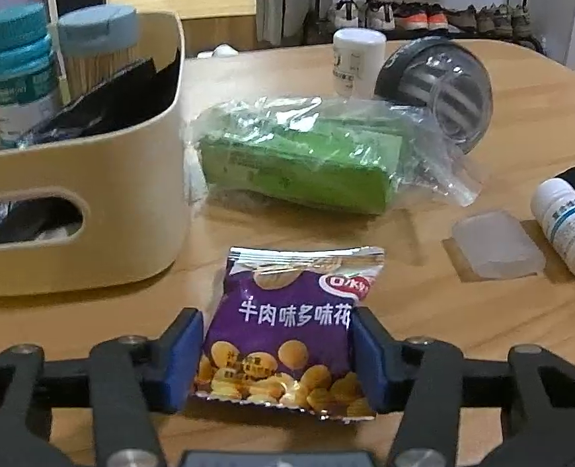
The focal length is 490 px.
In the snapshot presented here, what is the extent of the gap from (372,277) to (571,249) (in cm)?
9.9

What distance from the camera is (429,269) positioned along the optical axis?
0.674ft

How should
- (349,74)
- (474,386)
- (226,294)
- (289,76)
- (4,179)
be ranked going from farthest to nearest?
(289,76) > (349,74) > (226,294) > (4,179) > (474,386)

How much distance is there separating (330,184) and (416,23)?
5.995ft

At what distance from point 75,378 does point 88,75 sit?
0.217 metres

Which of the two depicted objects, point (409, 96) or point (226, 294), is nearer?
point (226, 294)

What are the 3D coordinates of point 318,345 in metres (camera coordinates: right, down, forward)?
(0.010, 0.035, 0.151)

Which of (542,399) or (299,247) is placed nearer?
(542,399)

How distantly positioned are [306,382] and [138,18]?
0.229 m

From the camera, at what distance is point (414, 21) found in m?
1.774

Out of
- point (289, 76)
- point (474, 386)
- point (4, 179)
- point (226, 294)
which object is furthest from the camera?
point (289, 76)

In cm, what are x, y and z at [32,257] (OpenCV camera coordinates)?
(-9.5, 1.0, 16.7)

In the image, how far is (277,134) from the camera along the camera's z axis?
22.5 centimetres

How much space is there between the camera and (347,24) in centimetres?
175.7

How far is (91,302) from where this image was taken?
185mm

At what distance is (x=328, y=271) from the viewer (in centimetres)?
17.3

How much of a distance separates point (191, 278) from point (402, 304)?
0.086 m

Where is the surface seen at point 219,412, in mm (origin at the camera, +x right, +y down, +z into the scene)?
(-22, 58, 150)

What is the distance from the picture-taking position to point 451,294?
19.4 cm

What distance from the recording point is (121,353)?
0.321 feet

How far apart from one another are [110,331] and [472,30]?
2.067 m

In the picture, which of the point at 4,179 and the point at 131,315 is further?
the point at 131,315

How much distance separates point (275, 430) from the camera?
14.5cm
